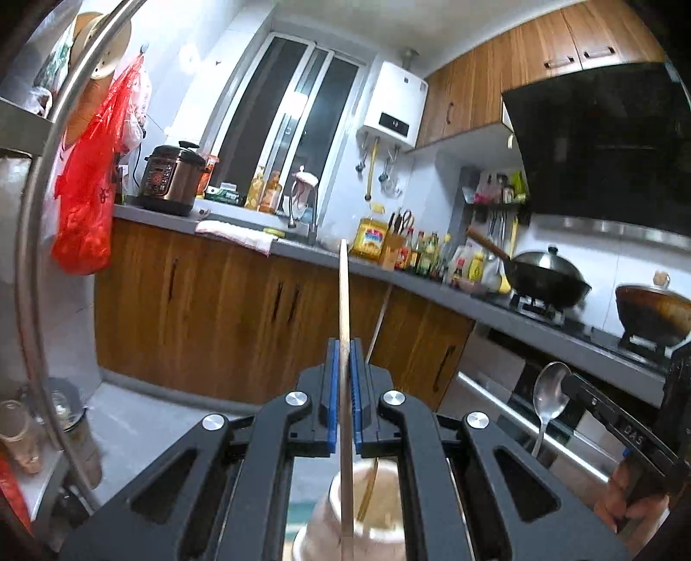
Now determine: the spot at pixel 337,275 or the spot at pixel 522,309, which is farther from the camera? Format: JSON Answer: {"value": "spot at pixel 337,275"}
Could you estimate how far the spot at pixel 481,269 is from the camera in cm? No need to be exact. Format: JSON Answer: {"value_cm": 126}
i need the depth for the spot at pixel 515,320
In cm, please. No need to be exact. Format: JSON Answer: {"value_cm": 49}
